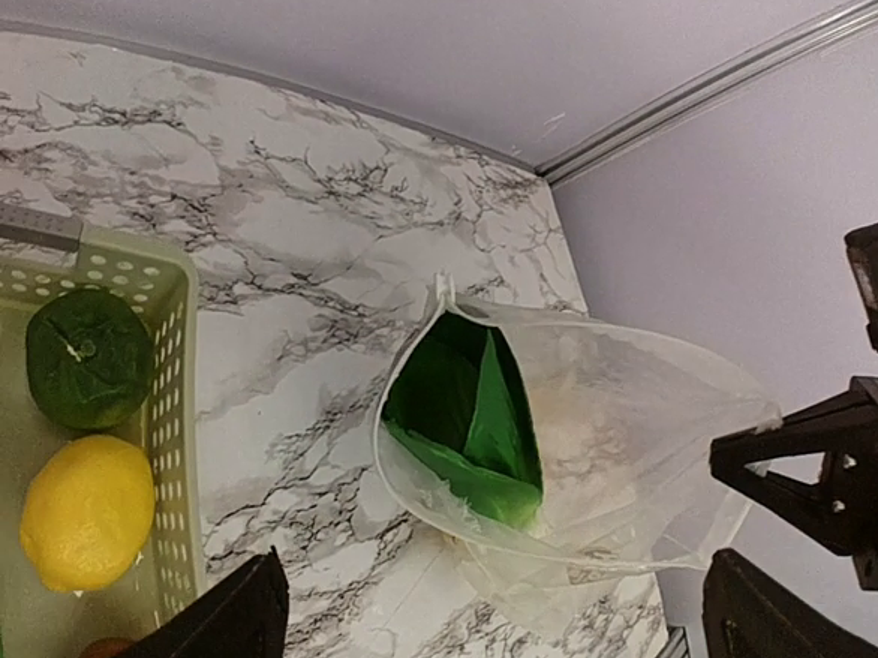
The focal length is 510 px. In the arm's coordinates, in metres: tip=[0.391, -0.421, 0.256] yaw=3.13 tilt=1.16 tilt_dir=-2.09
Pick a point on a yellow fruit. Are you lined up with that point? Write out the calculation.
Yellow fruit: pixel (87, 508)
Spot straight below the gripper: (185, 555)
Error right in the image ≈ -0.065 m
Error up in the image ≈ 0.012 m
Image right, in the arm's axes = (cos(yaw), sin(yaw)) = (cos(3.13), sin(3.13)) = (-1.000, 0.012)
Image up, in the arm's axes = (-sin(yaw), cos(yaw)) = (-0.012, -1.000)
Move = error right × image right + error up × image up = -0.065 × (-1.000, 0.012) + 0.012 × (-0.012, -1.000) = (0.065, -0.013) m
Target = tip + move = (0.391, -0.421) + (0.065, -0.013) = (0.456, -0.434) m
Distance to move = √(0.065² + (-0.013)²) = 0.066 m
Lined up (within 0.02 m)? 0.066 ≥ 0.02, so no
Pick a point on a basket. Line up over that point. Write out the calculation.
Basket: pixel (155, 583)
Spot straight below the gripper: (185, 555)
Error right in the image ≈ -0.018 m
Error up in the image ≈ -0.020 m
Image right, in the arm's axes = (cos(yaw), sin(yaw)) = (cos(3.13), sin(3.13)) = (-1.000, 0.012)
Image up, in the arm's axes = (-sin(yaw), cos(yaw)) = (-0.012, -1.000)
Move = error right × image right + error up × image up = -0.018 × (-1.000, 0.012) + (-0.020) × (-0.012, -1.000) = (0.018, 0.020) m
Target = tip + move = (0.391, -0.421) + (0.018, 0.020) = (0.409, -0.401) m
Distance to move = √(0.018² + 0.020²) = 0.027 m
Lined up already (within 0.02 m)? 0.027 ≥ 0.02, so no
